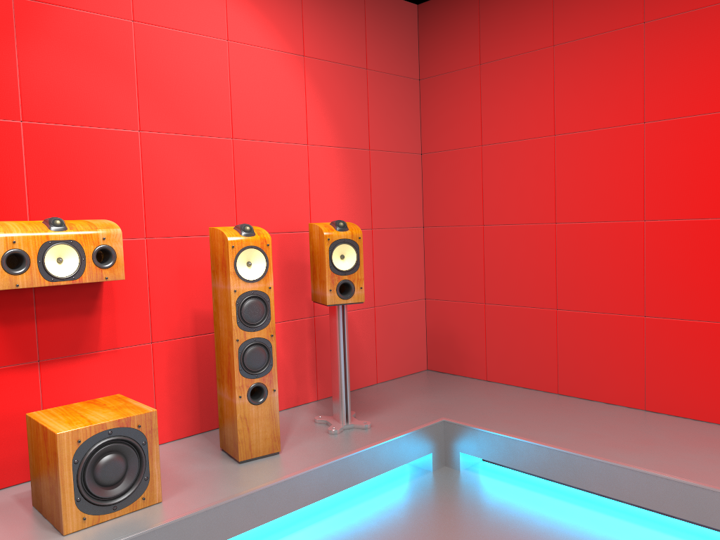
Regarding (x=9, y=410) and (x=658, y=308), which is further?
(x=658, y=308)

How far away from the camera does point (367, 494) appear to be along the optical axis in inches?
117

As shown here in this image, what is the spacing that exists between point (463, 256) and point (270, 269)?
1.69 metres

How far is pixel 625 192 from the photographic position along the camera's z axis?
328 cm

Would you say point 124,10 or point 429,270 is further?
point 429,270

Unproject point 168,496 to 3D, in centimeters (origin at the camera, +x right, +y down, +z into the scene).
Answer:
(-75, 88, 243)

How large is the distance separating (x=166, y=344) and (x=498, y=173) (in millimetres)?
2187

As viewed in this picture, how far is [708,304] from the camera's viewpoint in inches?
119

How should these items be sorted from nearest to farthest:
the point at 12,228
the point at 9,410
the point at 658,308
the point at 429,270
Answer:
the point at 12,228 < the point at 9,410 < the point at 658,308 < the point at 429,270

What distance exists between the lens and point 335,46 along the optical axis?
372cm

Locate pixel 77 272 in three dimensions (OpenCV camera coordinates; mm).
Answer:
(-1136, 10, 2509)

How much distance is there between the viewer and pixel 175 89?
9.92 feet

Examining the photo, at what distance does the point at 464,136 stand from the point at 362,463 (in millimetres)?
2187

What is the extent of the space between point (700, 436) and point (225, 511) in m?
2.15

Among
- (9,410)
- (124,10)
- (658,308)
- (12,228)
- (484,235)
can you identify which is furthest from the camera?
(484,235)

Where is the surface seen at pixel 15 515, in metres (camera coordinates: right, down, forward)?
(-1.27, 0.91, 2.30)

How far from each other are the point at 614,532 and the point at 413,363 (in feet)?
6.29

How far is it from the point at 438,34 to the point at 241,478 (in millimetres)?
3022

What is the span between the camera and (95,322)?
279 cm

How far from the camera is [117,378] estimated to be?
286cm

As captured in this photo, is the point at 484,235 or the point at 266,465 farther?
the point at 484,235

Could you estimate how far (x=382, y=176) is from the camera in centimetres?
401

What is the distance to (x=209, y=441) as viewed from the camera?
3.04 m
